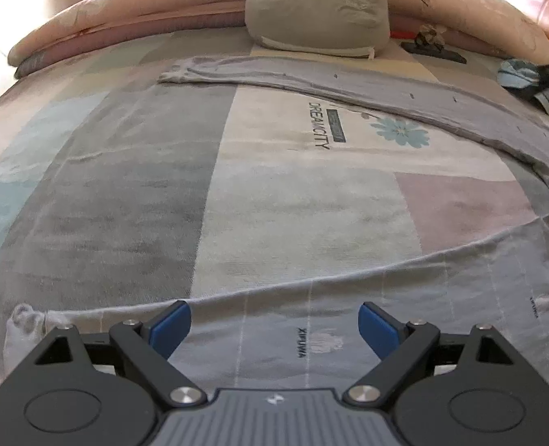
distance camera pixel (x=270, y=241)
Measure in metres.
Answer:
About 0.223 m from the camera.
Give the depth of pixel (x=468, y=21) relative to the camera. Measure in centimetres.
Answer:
58.3 cm, roughly.
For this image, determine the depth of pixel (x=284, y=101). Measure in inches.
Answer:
It's 14.5 in away.
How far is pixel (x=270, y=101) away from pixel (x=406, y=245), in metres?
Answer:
Somewhere around 0.251 m.
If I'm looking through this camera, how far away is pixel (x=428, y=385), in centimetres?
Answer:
Depth: 5.8 cm.
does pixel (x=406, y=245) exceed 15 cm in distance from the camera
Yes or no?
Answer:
Yes.
